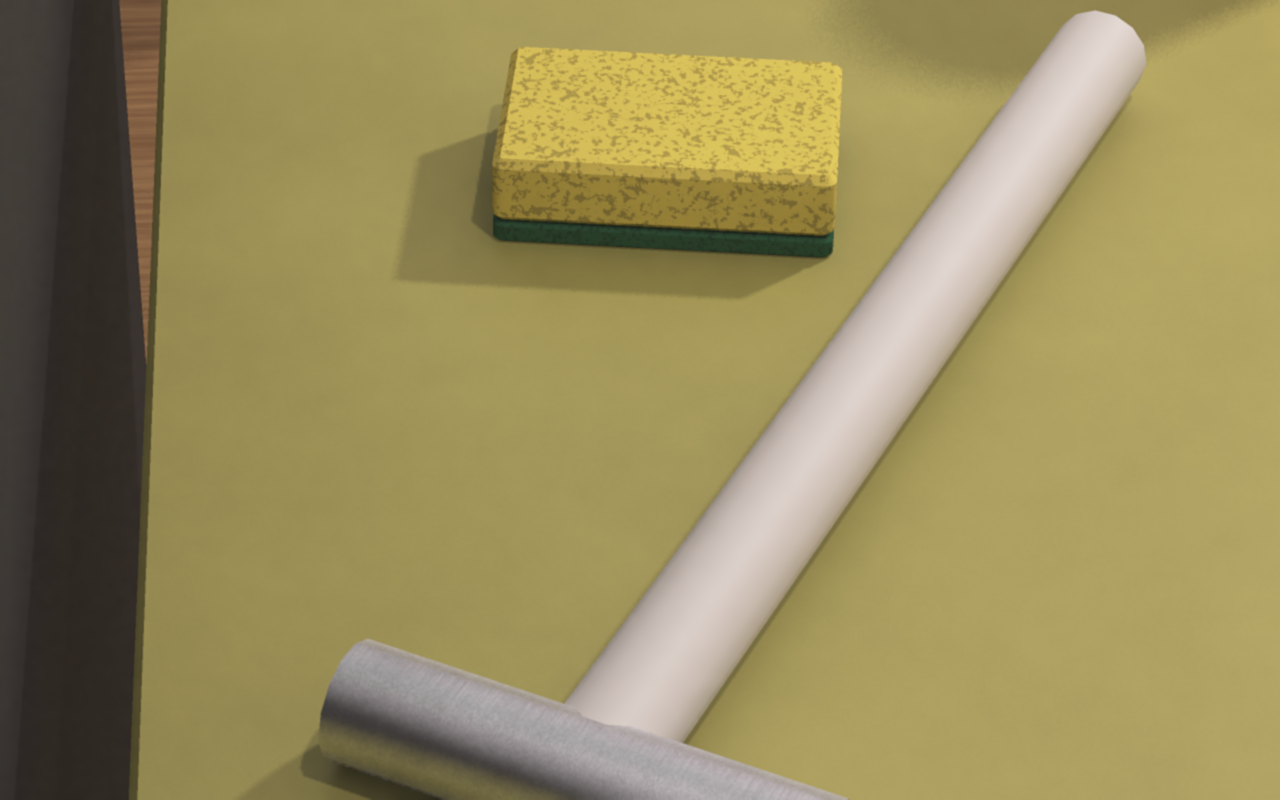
From the viewpoint of this photo, point <751, 201> is 96.8 centimeters away.
The depth of point <680, 173> is 96.6 centimeters.
The depth at the sponge near <668, 152> is 97.1 centimeters.
